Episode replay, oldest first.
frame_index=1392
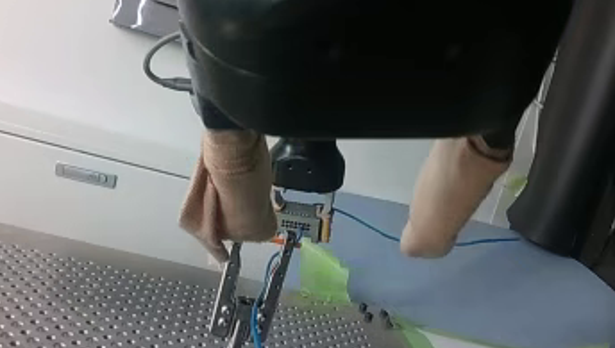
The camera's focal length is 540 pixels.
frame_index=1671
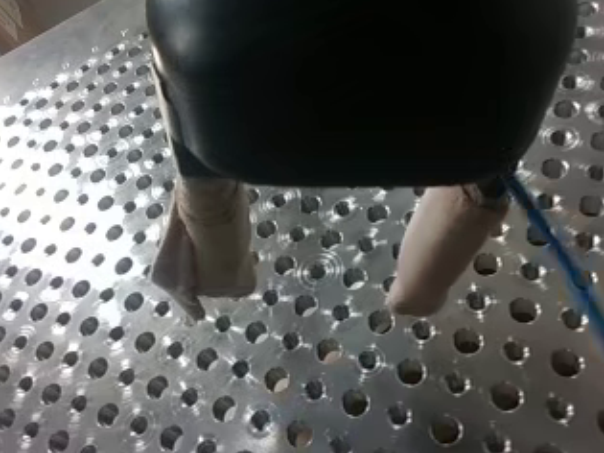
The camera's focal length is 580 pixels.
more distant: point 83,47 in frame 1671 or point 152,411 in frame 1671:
point 83,47 in frame 1671
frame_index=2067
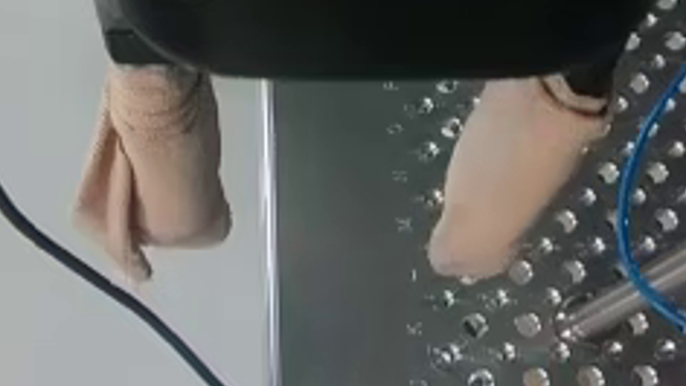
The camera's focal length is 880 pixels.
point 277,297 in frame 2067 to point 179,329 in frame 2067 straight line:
0.042 m
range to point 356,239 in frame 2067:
0.336 m
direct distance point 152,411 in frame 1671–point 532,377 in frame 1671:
0.123 m
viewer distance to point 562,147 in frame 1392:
1.180 m
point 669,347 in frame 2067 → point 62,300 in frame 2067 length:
0.226 m
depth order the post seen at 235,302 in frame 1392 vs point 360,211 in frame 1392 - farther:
point 360,211 in frame 1392
